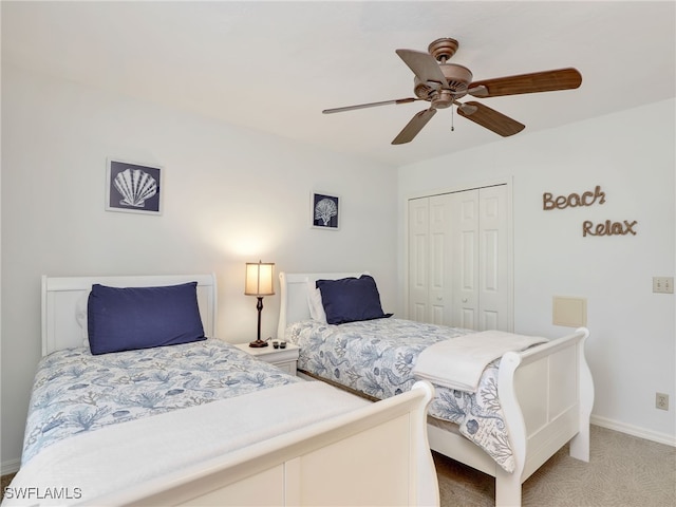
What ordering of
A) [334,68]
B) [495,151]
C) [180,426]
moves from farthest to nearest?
[495,151]
[334,68]
[180,426]

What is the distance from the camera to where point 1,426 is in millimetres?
2211

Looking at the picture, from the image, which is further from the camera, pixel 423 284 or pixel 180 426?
pixel 423 284

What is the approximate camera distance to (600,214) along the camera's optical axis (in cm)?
297

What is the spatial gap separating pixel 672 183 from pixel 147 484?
11.3 ft

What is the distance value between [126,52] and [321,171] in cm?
199

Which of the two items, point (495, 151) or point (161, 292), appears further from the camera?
point (495, 151)

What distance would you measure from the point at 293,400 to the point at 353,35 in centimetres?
174

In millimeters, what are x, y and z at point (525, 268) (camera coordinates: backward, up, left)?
(-3383, -137, -1673)

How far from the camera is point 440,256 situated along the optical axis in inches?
160

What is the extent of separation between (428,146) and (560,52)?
5.55ft

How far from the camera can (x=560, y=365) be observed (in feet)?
7.25

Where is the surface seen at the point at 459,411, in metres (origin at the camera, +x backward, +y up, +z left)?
(-1.94, -0.81, -0.63)

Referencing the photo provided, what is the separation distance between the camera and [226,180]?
10.3 ft

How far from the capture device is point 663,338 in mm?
2660

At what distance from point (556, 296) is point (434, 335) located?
50.1 inches

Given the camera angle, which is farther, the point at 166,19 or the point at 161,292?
the point at 161,292

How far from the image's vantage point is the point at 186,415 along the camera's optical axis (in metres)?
1.23

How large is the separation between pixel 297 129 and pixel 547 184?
7.26ft

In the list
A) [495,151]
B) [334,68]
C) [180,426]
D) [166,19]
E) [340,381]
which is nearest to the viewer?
[180,426]

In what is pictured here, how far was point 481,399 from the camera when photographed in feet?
6.07

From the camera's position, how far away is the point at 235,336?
10.4 feet

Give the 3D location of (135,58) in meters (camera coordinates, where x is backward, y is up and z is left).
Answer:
(-2.16, 1.11, 1.15)
